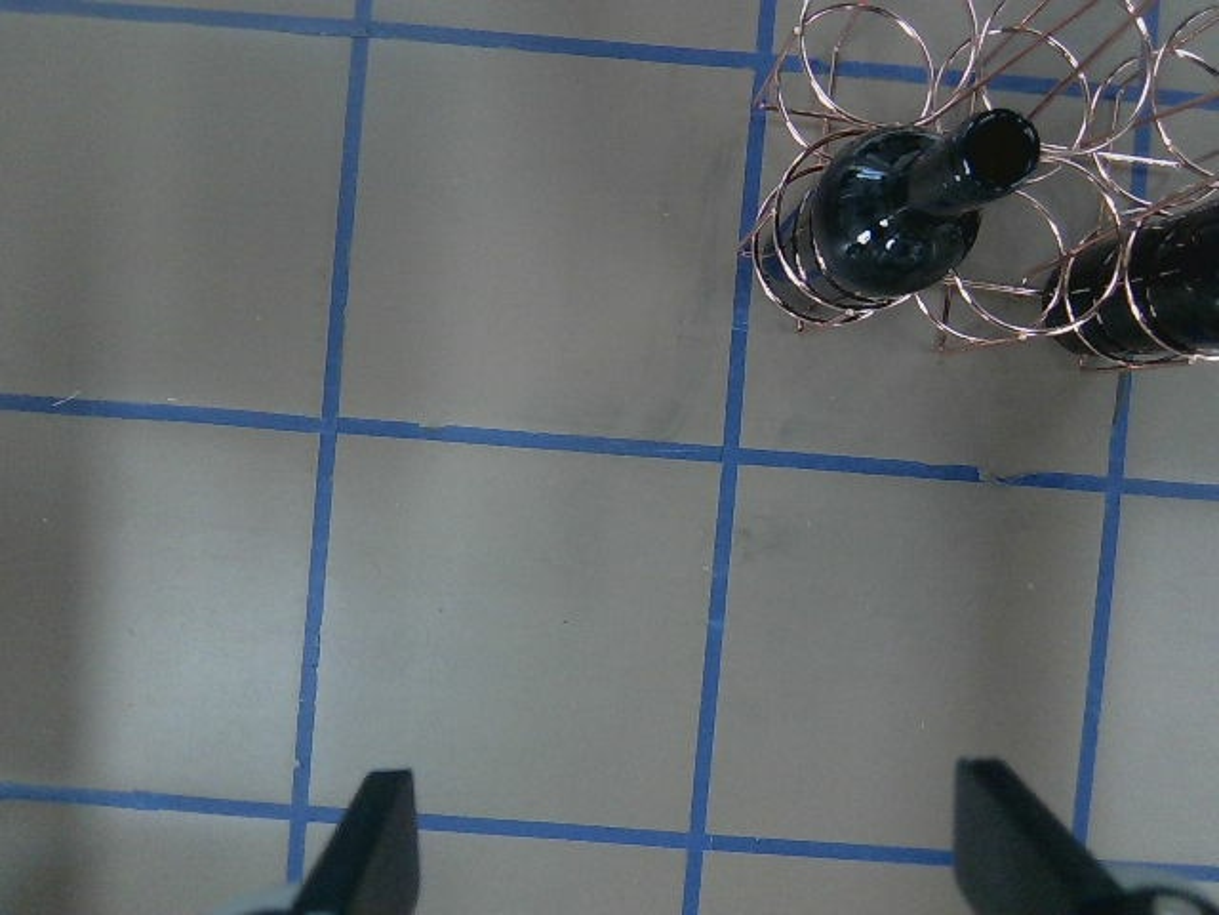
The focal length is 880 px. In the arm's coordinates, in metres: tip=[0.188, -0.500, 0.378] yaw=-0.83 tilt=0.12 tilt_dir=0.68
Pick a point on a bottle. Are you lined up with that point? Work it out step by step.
Bottle: pixel (1174, 252)
Where the gripper would land: (631, 571)
Offset right in the image ≈ 0.247 m
Offset up in the image ≈ 0.155 m
Image right, in the arm's axes = (cos(yaw), sin(yaw)) = (cos(-0.83), sin(-0.83)) = (0.675, -0.738)
Image up, in the arm's axes = (-sin(yaw), cos(yaw)) = (0.738, 0.675)
Move = offset right · image right + offset up · image up = 0.247 · (0.675, -0.738) + 0.155 · (0.738, 0.675) = (0.281, -0.078) m
Target = tip + move = (0.188, -0.500) + (0.281, -0.078) = (0.469, -0.578) m
Length of the move = √(0.281² + (-0.078)²) = 0.292 m
Lined up (within 0.02 m)? 0.292 ≥ 0.02, so no
